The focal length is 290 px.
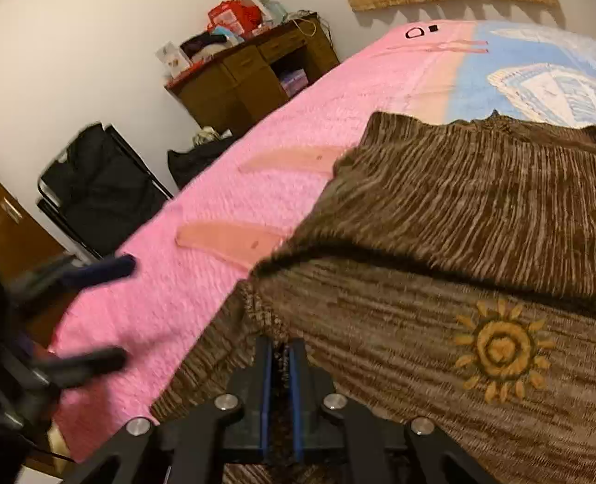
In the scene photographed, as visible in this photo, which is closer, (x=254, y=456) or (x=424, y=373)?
(x=254, y=456)

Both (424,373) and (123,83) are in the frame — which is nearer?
(424,373)

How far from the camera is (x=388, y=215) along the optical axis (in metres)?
0.168

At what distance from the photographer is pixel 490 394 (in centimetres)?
8.6

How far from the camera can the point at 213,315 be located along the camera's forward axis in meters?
0.187

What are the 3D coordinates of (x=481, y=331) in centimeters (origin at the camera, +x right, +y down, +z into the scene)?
(8.6, 3.8, 10.6)

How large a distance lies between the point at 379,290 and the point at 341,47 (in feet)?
7.551

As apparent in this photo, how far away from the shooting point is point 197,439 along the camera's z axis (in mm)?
56

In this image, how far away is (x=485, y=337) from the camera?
0.103 metres

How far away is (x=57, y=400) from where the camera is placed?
0.252 ft

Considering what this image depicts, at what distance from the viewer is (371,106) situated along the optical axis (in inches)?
12.14

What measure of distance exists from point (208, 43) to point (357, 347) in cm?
182.2

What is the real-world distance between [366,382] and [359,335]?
2.6cm

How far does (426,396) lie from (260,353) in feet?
0.240

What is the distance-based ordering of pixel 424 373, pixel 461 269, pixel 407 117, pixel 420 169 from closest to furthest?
pixel 424 373
pixel 461 269
pixel 420 169
pixel 407 117

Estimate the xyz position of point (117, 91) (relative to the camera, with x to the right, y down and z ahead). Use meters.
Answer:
(-1.036, -0.944, 1.269)

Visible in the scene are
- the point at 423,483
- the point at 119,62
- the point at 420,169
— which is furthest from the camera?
the point at 119,62

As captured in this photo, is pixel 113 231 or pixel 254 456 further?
pixel 113 231

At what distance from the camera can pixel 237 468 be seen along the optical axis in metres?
0.103

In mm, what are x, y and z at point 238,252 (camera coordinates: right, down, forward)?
(-47, 8, 222)

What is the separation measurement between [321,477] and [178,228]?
276 millimetres

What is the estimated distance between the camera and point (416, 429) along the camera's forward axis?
6.6 centimetres

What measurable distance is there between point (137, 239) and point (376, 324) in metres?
0.336
